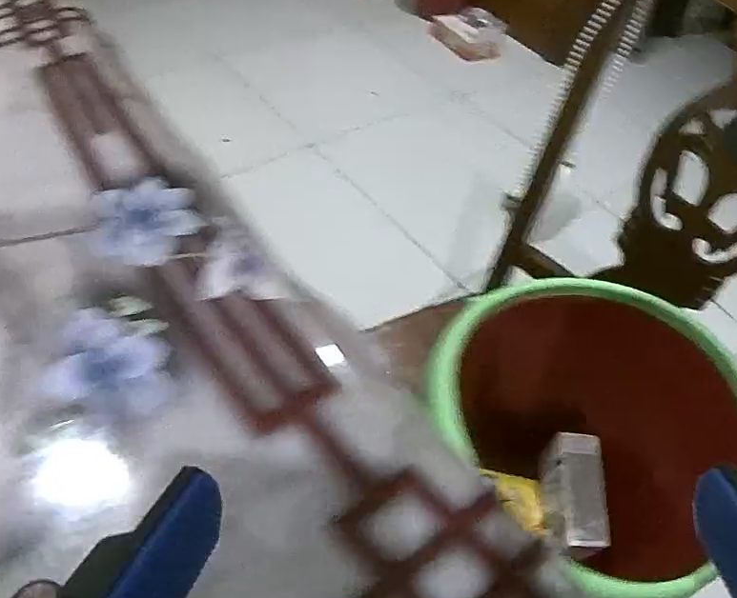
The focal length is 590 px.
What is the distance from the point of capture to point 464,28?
1.982 metres

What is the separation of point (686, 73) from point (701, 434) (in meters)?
2.554

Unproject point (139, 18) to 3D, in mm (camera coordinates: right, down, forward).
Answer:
(-909, -1054, 1946)

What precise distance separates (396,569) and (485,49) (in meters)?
2.094

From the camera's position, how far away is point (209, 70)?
1.742 meters

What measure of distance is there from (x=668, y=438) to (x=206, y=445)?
0.376 m

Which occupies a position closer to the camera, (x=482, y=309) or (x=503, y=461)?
(x=482, y=309)

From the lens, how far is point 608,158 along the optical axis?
1703 millimetres

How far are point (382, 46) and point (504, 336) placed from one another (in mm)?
1813

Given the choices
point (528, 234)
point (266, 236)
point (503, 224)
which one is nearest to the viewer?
point (528, 234)

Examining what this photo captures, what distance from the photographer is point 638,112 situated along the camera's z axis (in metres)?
1.943

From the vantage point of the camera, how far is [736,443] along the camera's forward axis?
35.3 centimetres

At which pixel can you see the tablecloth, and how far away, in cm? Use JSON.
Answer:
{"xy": [17, 299], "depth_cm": 25.1}

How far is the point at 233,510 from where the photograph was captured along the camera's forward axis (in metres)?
0.207

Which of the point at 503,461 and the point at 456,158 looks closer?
the point at 503,461

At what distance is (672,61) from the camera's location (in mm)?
2384

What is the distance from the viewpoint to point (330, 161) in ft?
4.973

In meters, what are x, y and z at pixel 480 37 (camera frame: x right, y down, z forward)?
(0.376, -0.946, 1.942)
